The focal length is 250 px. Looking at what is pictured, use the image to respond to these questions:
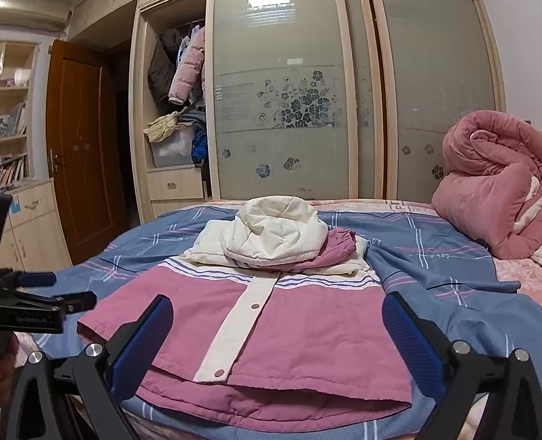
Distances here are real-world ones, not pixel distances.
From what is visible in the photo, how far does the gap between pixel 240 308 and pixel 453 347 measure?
416mm

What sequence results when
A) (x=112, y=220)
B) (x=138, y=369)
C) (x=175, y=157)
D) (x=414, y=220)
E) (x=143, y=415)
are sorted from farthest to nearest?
(x=112, y=220) → (x=175, y=157) → (x=414, y=220) → (x=143, y=415) → (x=138, y=369)

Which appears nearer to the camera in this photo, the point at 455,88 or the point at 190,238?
the point at 190,238

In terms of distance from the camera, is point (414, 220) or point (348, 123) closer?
point (414, 220)

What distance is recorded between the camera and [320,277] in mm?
542

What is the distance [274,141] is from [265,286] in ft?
3.235

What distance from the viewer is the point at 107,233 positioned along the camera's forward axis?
2150mm

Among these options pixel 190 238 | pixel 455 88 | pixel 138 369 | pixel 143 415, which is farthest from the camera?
pixel 455 88

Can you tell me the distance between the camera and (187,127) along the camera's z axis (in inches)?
57.24

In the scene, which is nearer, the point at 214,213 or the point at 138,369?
the point at 138,369

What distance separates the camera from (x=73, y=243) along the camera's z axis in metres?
1.657

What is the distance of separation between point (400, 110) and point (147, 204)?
1.709 m

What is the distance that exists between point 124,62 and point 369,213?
2.763 metres

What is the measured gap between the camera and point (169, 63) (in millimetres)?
1411

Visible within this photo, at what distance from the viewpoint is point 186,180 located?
1548mm

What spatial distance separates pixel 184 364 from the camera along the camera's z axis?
31.1cm

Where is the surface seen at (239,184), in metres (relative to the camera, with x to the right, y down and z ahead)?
(-0.179, -0.205, 1.432)

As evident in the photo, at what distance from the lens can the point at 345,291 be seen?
471mm

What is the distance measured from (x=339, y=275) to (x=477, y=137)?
2.567 feet

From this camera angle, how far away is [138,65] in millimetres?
1330

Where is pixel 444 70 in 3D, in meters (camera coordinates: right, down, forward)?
(0.981, -0.871, 0.994)

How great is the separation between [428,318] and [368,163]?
1078mm

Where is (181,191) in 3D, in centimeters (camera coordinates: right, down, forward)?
(-59.2, -18.6, 157.7)
